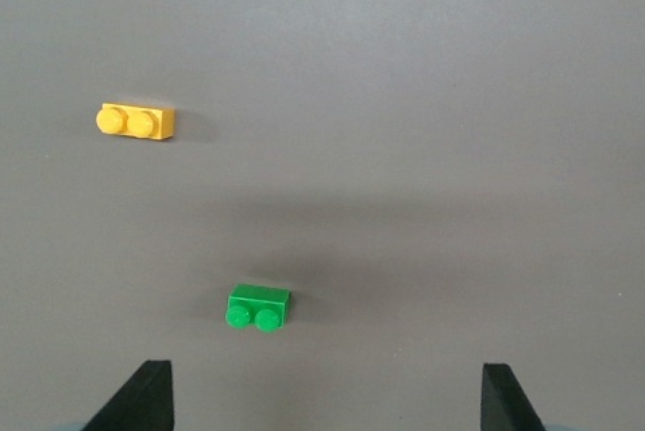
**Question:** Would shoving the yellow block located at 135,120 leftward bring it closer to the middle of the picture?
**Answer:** no

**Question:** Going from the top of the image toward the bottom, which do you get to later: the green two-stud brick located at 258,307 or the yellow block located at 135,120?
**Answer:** the green two-stud brick

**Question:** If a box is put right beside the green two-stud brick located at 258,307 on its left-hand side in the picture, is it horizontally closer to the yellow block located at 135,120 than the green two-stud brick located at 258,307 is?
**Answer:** yes

